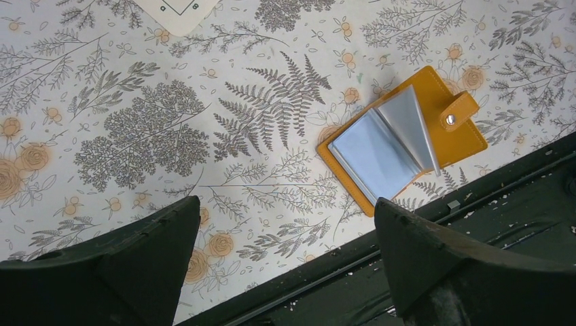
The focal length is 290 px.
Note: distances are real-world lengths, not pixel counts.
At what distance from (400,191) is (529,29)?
0.853 ft

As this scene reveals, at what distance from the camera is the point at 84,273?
6.6cm

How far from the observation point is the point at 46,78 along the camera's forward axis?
0.31 metres

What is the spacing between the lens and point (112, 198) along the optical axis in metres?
0.32

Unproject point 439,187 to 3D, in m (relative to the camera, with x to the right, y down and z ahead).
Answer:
(0.180, 0.025, 0.349)

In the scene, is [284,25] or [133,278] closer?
[133,278]

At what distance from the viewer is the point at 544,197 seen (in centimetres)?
35.9

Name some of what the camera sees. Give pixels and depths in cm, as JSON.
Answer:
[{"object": "holder", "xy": [456, 134], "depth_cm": 29.2}]

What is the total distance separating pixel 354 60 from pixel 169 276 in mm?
305

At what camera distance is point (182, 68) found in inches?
12.64

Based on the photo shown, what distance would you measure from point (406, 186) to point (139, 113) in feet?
1.02

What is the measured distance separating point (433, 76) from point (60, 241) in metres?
0.42

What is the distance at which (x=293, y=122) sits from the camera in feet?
1.09

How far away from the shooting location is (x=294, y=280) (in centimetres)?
33.7

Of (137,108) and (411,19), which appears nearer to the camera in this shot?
(137,108)

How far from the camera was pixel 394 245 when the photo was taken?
12.0cm

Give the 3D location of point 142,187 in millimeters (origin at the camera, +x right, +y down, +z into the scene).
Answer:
(-161, 24, 319)

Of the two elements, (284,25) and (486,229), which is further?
(486,229)
